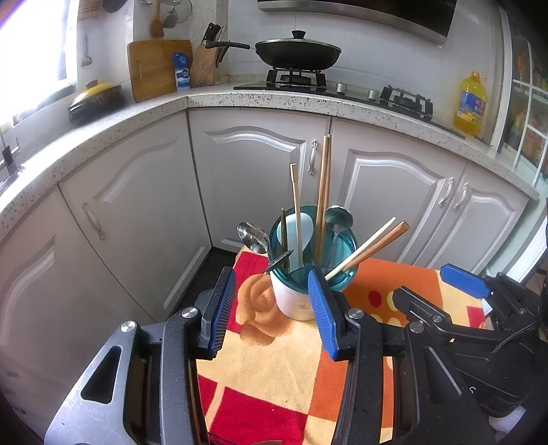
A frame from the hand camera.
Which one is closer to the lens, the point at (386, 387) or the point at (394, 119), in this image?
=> point at (386, 387)
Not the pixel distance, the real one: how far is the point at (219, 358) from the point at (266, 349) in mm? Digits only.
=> 72
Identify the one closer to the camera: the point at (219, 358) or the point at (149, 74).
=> point at (219, 358)
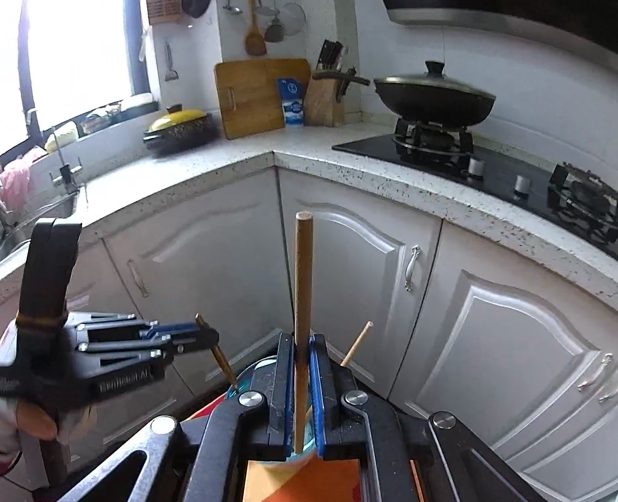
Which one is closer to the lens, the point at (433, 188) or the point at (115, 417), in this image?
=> point at (433, 188)
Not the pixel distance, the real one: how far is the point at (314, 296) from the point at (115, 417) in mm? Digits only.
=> 768
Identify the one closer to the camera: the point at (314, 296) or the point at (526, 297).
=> point at (526, 297)
